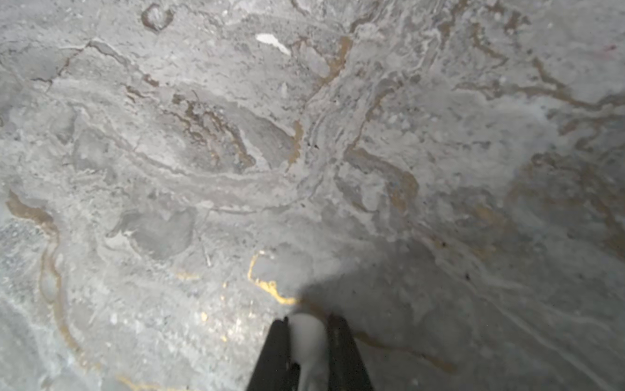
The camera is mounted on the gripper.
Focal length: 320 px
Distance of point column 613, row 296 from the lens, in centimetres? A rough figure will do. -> approximately 9 centimetres
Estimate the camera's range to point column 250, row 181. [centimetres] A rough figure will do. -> approximately 11 centimetres
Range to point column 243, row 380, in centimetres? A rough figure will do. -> approximately 11 centimetres
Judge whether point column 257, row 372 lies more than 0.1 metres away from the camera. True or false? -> false
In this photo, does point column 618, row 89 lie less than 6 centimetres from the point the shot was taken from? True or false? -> false
